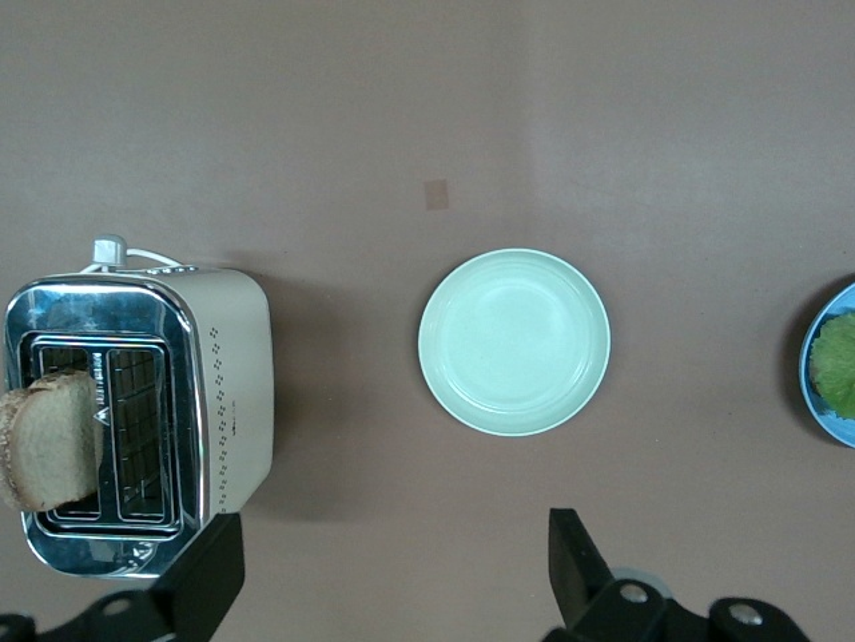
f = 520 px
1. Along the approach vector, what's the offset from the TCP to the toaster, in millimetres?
About 224 mm
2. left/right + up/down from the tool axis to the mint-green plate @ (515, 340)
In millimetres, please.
Right by 99 mm, then up by 13 mm
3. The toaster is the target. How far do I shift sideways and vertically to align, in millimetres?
Left by 185 mm, then up by 34 mm
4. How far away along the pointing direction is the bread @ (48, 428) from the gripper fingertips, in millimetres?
About 213 mm
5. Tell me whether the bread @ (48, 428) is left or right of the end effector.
Left
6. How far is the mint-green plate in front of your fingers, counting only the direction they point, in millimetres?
About 395 mm
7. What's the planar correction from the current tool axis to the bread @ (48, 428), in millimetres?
Left by 274 mm, then down by 32 mm
